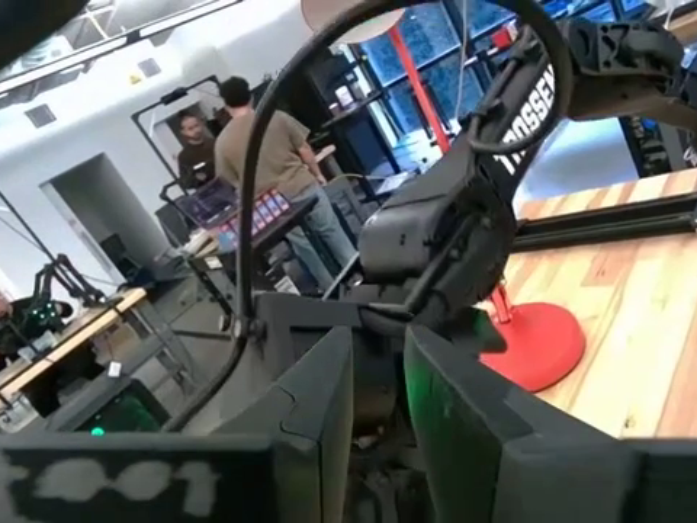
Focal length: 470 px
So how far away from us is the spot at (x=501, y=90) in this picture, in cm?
30.4

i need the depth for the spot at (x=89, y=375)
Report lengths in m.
2.869

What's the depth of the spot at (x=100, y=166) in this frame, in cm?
467.4

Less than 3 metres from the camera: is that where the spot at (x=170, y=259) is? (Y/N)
N

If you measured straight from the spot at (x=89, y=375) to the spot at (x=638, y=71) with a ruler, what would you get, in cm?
323.1

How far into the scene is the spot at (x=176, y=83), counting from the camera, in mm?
4963

